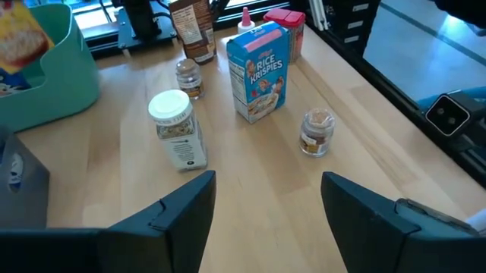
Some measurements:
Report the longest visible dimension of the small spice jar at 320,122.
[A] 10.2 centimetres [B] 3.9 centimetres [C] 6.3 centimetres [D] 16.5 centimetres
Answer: C
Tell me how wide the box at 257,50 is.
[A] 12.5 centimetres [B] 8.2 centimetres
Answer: B
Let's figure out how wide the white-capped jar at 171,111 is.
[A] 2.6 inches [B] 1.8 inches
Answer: B
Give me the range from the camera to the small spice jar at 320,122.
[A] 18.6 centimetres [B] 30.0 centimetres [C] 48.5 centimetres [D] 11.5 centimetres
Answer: B
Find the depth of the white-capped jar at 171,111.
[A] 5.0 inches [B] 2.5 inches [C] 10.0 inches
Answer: C
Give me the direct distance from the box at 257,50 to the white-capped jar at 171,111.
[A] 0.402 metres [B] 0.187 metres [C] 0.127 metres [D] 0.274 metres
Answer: C
